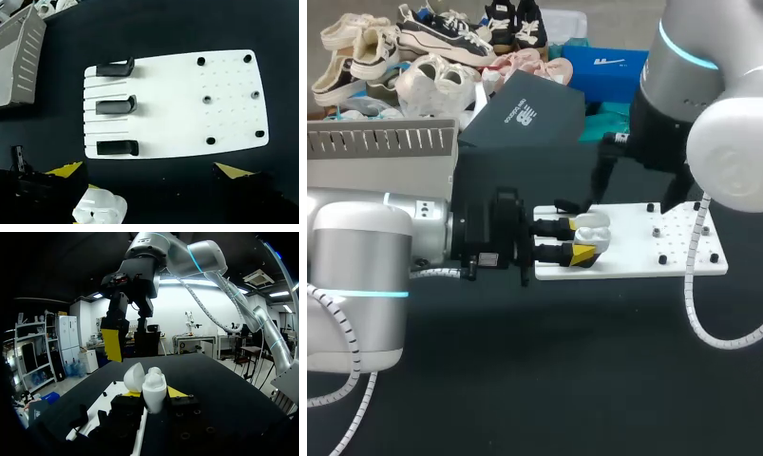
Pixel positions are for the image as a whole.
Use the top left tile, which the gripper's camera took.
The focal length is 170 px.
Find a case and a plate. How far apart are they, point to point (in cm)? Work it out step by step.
Case: pixel (100, 208), depth ≈ 11.5 cm
Plate: pixel (170, 78), depth ≈ 25.7 cm
Offset across the image ≈ 14.3 cm
Depth offset = 25.7 − 11.5 = 14.2 cm
Total distance = √(offset across the image² + depth offset²) = √(14.3² + 14.2²) = 20.2 cm
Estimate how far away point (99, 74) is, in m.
0.256
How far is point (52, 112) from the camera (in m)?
0.300
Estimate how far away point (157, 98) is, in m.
0.256
